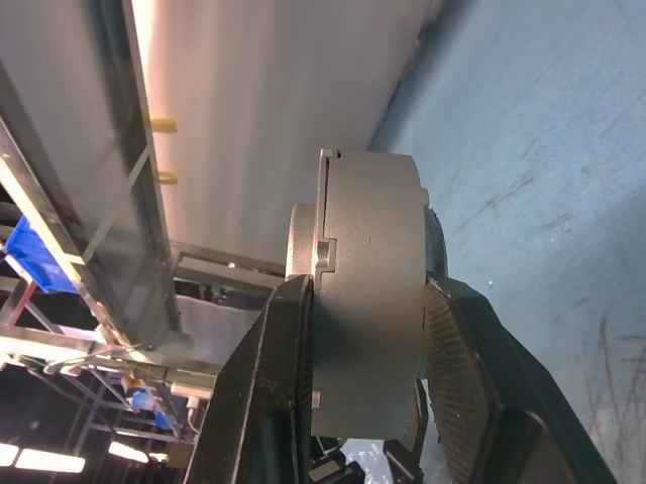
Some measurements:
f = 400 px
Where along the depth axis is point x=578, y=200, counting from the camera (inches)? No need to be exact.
8 inches.
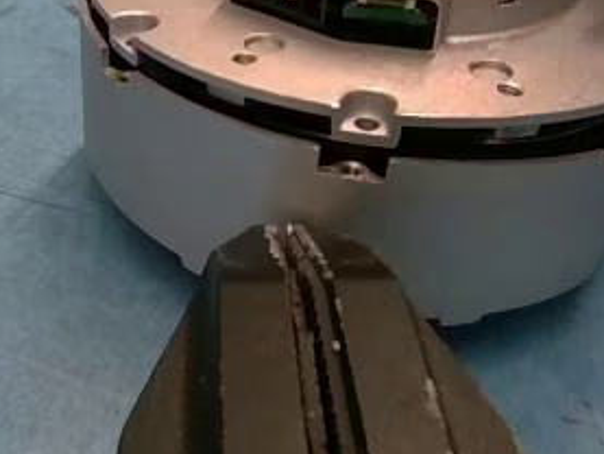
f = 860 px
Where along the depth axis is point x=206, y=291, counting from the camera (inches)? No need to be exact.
3 inches.
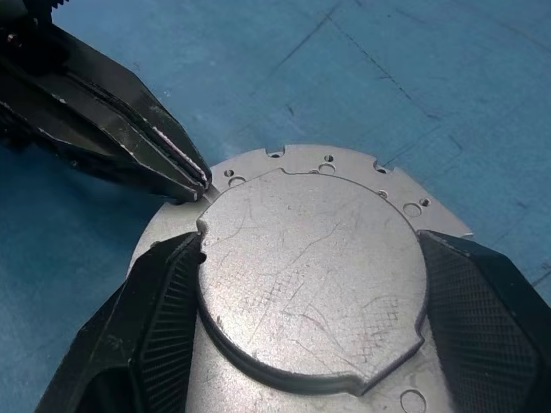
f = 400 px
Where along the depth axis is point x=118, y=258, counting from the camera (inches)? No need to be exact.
5 inches.
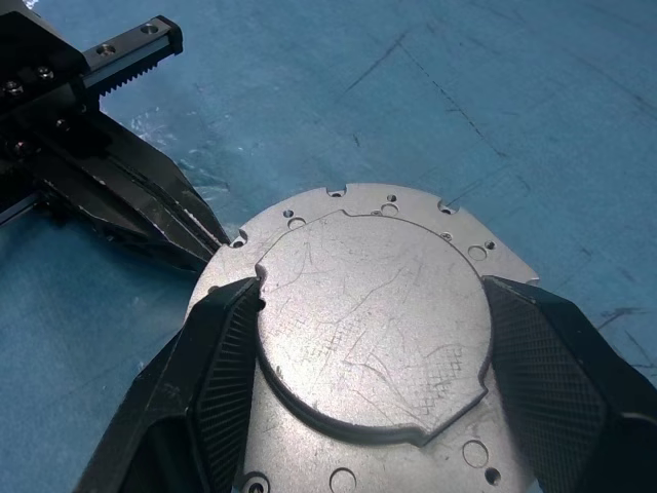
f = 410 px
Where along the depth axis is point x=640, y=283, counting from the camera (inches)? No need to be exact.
6 inches.
